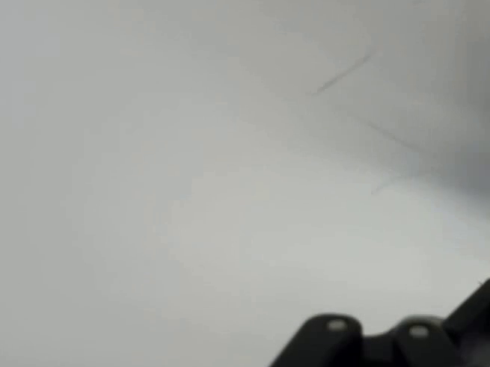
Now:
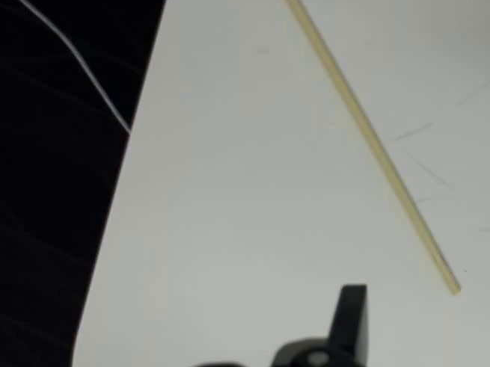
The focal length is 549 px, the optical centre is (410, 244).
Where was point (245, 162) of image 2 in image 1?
[106, 171]
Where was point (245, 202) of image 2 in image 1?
[125, 233]
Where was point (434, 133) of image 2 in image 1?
[390, 64]
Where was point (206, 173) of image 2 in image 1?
[55, 199]
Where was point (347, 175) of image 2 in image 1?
[265, 162]
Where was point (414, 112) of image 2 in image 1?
[349, 33]
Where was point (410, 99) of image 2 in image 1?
[336, 10]
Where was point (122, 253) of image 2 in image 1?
out of view
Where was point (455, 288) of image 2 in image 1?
hidden
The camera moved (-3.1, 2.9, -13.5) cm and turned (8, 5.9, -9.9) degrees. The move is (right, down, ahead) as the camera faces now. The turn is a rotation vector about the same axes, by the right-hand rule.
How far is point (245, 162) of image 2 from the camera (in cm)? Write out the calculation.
Same point in image 1: (106, 171)
Lens distortion: small
Without the rotation = (106, 171) rotated by (-8, -5.9, 9.9) degrees = (45, 187)
Parallax in x = 45 - 245 = -200 px
Pixels from centre = 45 - 410 = -365 px
Depth = (focal length · move right - pixels from centre · move ahead) / parallax = (549 · (-3.1) - (-365) · (-13.5)) / (-200) = (-1701.9 - 4927.5) / (-200) = -6629.4 / (-200) = 33.1 cm
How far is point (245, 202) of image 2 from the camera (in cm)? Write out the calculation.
Same point in image 1: (125, 233)
Lens distortion: small
Without the rotation = (125, 233) rotated by (-8, -5.9, 9.9) degrees = (49, 254)
Parallax in x = 49 - 245 = -196 px
Pixels from centre = 49 - 410 = -361 px
Depth = (focal length · move right - pixels from centre · move ahead) / parallax = (549 · (-3.1) - (-361) · (-13.5)) / (-196) = (-1701.9 - 4873.5) / (-196) = -6575.4 / (-196) = 33.5 cm
